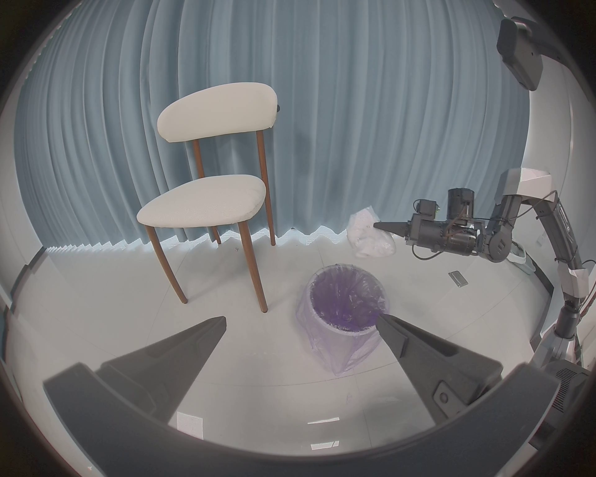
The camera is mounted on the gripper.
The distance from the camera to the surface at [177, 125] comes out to 17.5 in.
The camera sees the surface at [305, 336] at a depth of 21.2 in.
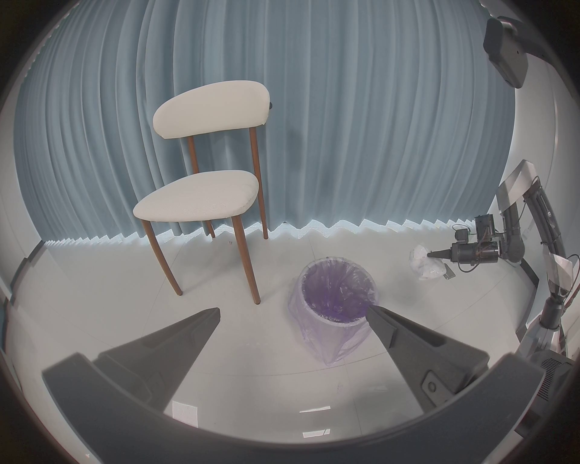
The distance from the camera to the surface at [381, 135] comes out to 26.5 in.
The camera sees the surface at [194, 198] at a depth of 15.5 in.
